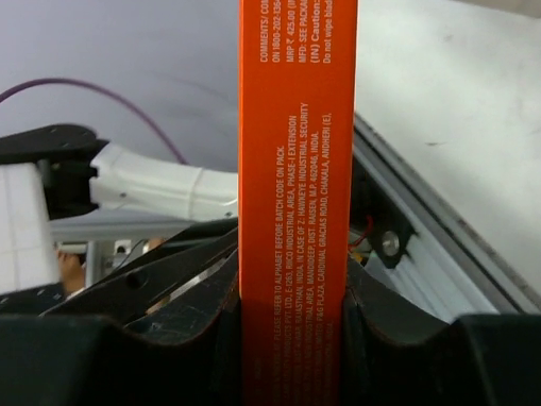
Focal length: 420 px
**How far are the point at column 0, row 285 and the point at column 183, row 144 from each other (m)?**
approx. 0.478m

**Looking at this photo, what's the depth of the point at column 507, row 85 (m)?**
approx. 0.332m

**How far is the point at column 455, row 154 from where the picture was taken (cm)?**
approx. 39.2cm

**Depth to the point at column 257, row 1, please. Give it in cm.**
approx. 8.0cm

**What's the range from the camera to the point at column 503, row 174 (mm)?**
approx. 338mm

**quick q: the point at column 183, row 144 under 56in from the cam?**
yes

